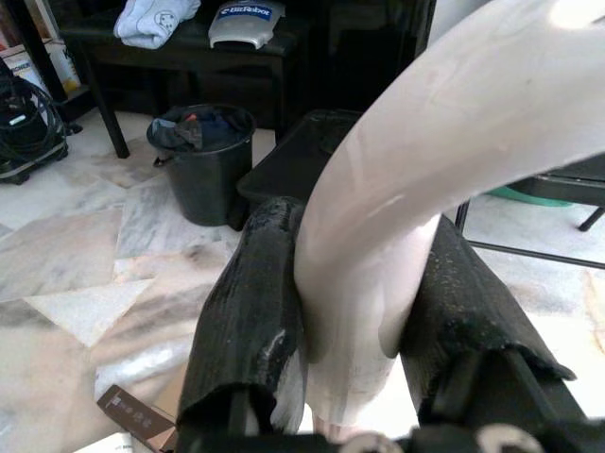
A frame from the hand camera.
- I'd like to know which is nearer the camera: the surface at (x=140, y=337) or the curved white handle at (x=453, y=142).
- the curved white handle at (x=453, y=142)
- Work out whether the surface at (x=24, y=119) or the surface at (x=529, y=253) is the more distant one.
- the surface at (x=24, y=119)
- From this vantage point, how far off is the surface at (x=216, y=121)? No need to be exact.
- 0.99 m
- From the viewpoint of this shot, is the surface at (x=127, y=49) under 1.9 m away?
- yep
